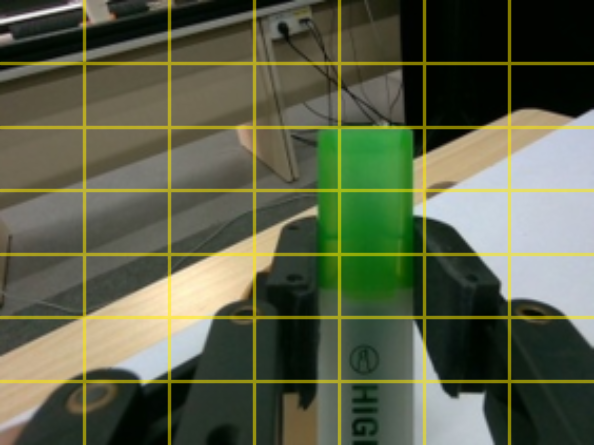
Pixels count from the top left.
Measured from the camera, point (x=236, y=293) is 36.8 cm away.
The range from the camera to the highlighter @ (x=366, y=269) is 9.1 cm.
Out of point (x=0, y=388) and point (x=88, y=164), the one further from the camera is point (x=88, y=164).
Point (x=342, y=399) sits 9.3 cm from the camera.
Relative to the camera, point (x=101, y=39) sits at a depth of 85.3 cm.
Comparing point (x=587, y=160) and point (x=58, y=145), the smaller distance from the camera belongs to point (x=587, y=160).
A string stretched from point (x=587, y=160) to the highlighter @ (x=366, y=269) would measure 42.3 cm.
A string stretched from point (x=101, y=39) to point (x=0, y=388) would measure 74.0 cm.
